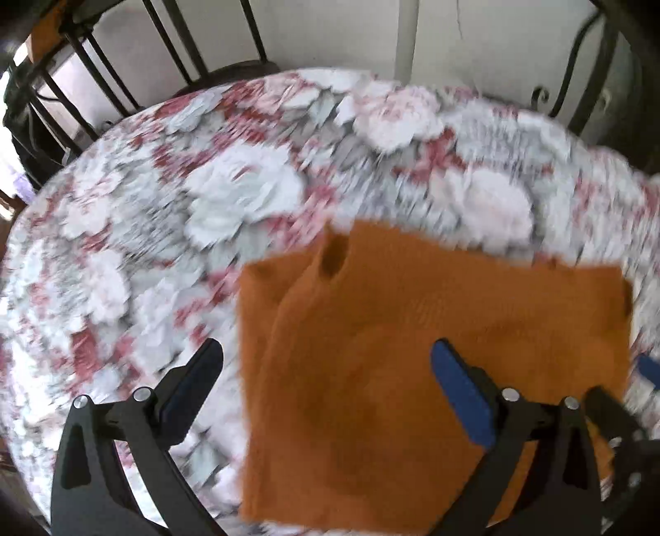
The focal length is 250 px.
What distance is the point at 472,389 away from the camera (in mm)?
70

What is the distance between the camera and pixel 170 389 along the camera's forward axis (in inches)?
2.68

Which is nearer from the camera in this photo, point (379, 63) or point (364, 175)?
point (364, 175)

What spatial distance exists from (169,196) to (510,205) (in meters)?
0.345

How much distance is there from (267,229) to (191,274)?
80 millimetres

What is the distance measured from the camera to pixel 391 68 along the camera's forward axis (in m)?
0.459

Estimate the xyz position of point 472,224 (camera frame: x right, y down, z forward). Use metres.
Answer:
(0.126, -0.042, 0.191)

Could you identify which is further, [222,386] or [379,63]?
[379,63]

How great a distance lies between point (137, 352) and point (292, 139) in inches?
10.19

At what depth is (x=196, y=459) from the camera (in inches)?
5.79

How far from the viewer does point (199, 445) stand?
0.493 ft

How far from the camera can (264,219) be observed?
21.4 centimetres

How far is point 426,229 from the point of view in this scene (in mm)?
201

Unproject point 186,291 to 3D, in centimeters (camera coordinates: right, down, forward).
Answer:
(-12.3, 1.6, 19.8)

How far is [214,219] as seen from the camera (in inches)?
8.50

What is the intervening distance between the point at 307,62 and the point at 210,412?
2.389 feet

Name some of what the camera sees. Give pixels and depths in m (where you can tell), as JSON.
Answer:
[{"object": "floral tablecloth", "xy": [144, 247], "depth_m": 0.211}, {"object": "orange knit sweater", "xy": [412, 351]}]
